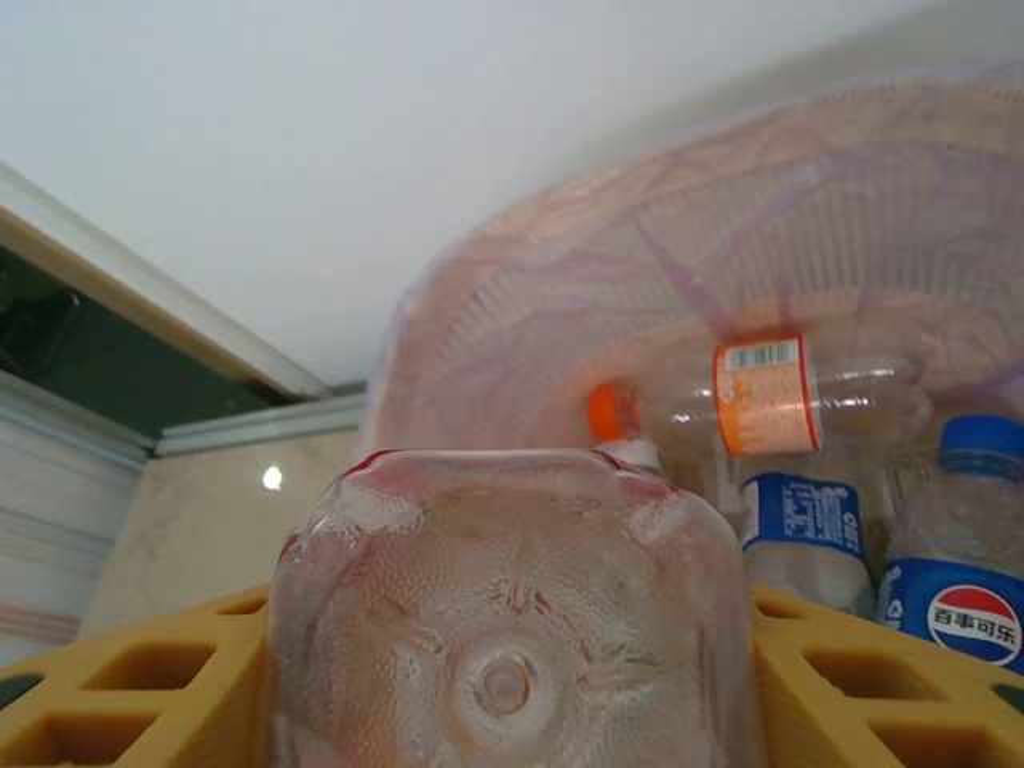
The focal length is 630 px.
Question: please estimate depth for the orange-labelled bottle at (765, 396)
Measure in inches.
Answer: 11.5

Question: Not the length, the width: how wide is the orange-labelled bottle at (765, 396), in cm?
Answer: 5.6

